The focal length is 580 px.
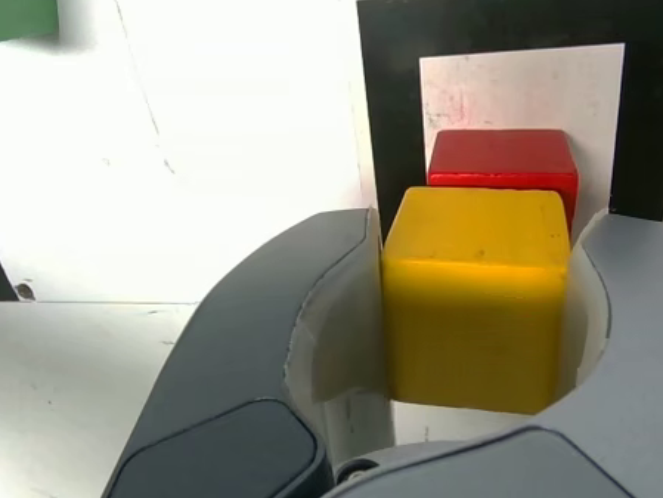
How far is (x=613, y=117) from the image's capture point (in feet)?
0.574

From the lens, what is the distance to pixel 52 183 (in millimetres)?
235

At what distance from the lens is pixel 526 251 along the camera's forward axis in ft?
0.381

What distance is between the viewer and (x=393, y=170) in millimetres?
200

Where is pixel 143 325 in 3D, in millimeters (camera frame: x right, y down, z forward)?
(-82, 34, 260)

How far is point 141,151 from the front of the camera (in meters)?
0.219

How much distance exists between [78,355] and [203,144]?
131 mm

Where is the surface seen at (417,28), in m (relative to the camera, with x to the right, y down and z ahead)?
(0.027, -0.067, 0.177)

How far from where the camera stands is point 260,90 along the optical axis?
0.198 metres

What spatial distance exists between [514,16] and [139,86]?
0.127m

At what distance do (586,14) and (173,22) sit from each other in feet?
0.424

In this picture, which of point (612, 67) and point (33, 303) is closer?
point (612, 67)

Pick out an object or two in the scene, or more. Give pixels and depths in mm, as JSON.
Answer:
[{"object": "red cube", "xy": [502, 155], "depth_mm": 164}, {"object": "yellow cube", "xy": [474, 291], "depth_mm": 113}]

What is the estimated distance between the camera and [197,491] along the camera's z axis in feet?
0.215

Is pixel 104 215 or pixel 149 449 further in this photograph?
pixel 104 215

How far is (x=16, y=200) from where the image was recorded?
24.3 centimetres

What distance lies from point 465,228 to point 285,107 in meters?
0.095

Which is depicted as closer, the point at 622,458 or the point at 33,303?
the point at 622,458
